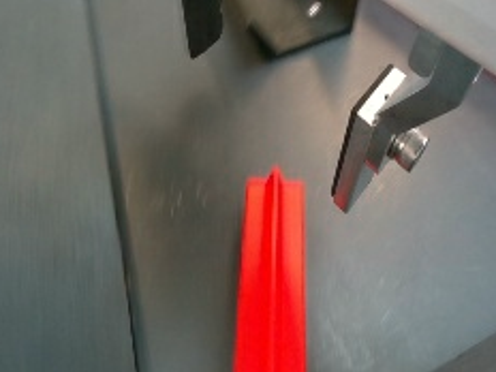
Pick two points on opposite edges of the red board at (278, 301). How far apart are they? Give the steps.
Physical span ≈ 3.4 cm
Edges: (238, 301), (304, 301)
Apparent span = 304 - 238 = 66 px
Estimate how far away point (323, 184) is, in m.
0.232
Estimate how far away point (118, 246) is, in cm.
20.0
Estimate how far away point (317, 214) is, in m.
0.221
